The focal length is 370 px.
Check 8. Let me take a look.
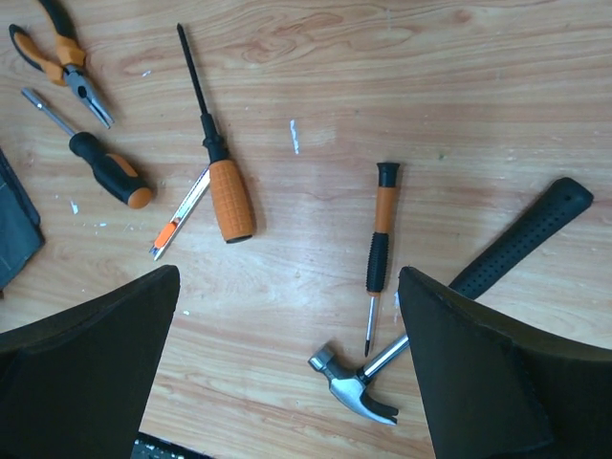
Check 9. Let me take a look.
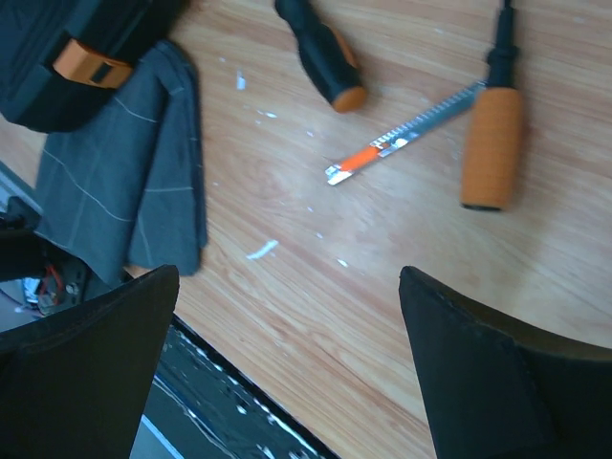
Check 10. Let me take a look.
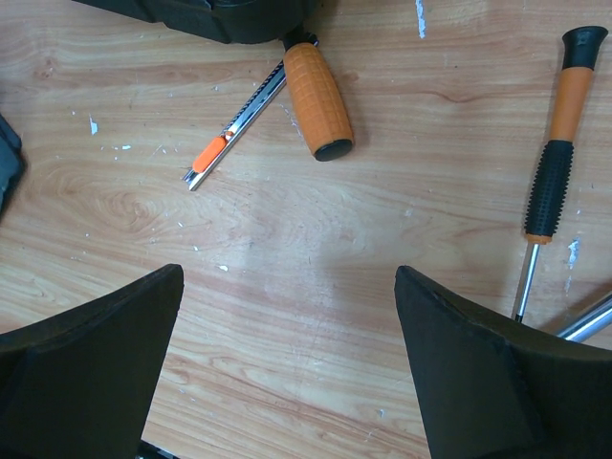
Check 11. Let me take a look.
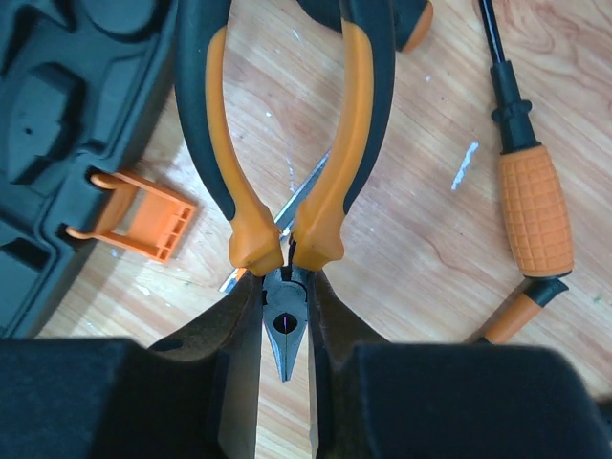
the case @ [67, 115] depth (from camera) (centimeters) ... 17.3
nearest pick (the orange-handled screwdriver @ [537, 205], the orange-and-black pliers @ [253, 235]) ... orange-and-black pliers
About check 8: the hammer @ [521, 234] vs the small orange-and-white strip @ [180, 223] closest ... hammer
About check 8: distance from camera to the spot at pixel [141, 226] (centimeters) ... 34.9
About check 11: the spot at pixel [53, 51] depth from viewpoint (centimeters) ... 17.6
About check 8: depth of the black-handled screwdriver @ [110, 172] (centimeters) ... 31.8
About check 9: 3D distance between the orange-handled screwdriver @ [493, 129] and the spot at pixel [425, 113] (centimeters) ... 4.6
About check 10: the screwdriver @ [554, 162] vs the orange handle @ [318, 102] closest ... screwdriver
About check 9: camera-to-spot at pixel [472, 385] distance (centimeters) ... 8.8
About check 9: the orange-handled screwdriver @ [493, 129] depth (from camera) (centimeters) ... 19.0
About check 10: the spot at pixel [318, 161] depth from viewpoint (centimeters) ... 21.8
